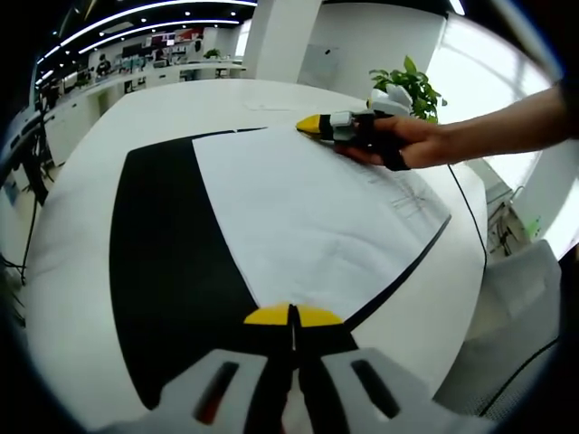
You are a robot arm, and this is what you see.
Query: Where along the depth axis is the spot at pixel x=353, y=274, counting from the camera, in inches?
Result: The depth is 5.8 inches.
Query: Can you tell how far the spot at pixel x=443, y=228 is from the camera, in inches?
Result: Close to 9.7 inches.
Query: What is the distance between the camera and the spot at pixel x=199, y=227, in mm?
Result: It's roughly 151 millimeters from the lens.
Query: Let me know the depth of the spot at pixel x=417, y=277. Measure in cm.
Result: Maybe 16.6 centimeters.
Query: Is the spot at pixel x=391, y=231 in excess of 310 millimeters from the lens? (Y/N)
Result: N
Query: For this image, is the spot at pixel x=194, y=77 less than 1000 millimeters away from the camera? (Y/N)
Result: N
